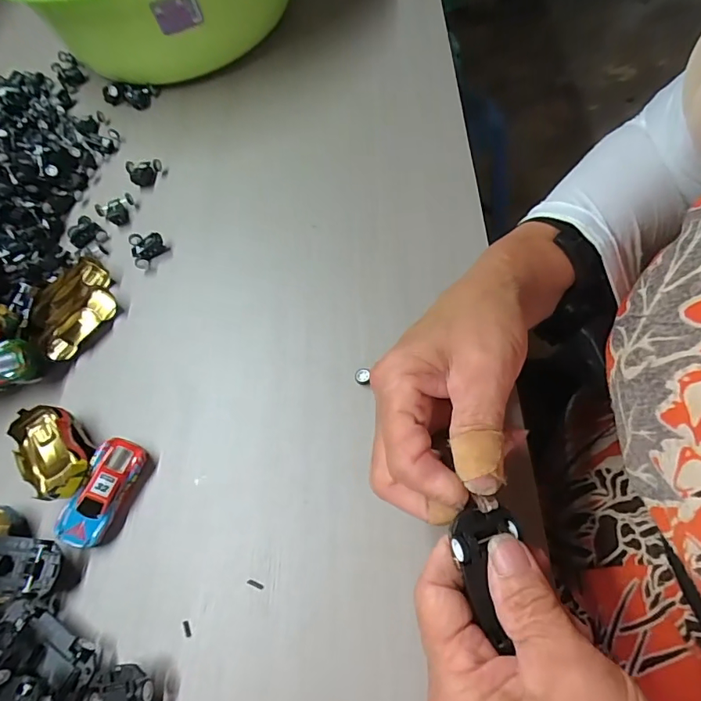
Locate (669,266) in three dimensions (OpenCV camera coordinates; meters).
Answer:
(0.150, -0.039, 0.217)

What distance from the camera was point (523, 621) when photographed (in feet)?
0.553

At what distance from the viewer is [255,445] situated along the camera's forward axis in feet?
0.953

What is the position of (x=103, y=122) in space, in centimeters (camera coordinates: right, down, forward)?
(-25.6, -23.7, 48.0)

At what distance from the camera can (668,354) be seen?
200 mm

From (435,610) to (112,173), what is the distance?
1.547 ft

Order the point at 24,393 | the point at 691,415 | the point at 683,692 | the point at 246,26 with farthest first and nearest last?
1. the point at 246,26
2. the point at 24,393
3. the point at 683,692
4. the point at 691,415

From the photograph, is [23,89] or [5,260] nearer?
[5,260]

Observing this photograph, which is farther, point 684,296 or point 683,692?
point 683,692

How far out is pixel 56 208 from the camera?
0.423 meters

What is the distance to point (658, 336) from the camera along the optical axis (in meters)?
0.207

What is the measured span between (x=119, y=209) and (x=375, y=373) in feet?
1.043

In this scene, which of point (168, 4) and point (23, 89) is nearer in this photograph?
point (168, 4)

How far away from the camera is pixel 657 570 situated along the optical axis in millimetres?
235

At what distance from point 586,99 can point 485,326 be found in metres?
1.817

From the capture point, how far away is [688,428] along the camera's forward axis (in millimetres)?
187

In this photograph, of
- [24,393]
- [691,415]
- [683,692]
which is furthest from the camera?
[24,393]

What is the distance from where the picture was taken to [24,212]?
399 millimetres

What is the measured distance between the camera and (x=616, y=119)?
153.1cm

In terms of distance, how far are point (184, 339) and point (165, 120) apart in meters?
0.276

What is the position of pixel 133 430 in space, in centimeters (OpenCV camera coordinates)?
(-14.4, 5.3, 30.7)

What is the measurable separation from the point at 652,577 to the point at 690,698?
0.183 ft

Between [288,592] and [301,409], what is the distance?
0.341ft
